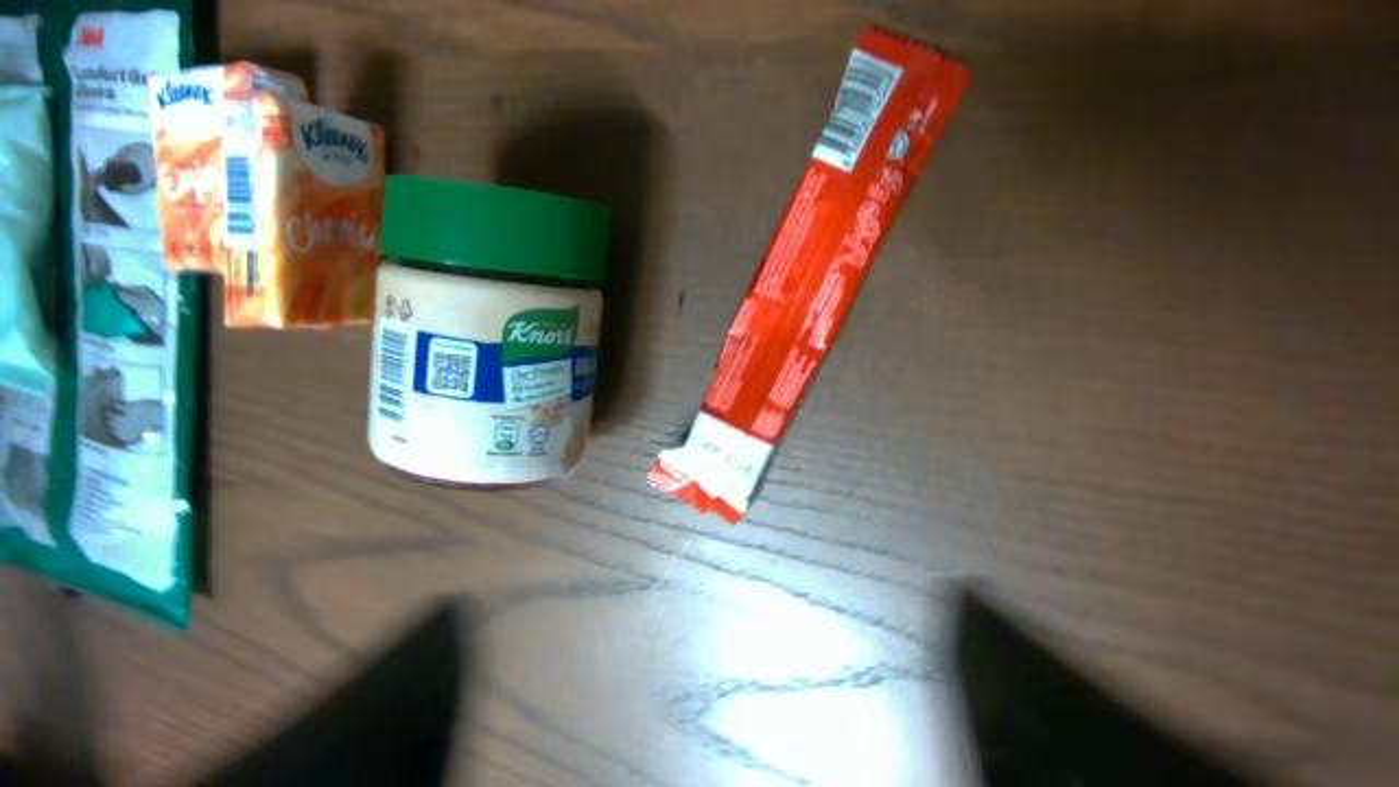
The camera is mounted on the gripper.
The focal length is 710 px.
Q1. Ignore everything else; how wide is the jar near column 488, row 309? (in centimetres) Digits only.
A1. 6.1

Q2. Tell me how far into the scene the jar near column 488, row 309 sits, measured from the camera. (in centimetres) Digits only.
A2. 18.7

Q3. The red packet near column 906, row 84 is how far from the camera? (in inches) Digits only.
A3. 7.9

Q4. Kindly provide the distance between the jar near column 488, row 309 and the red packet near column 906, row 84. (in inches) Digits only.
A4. 5.2

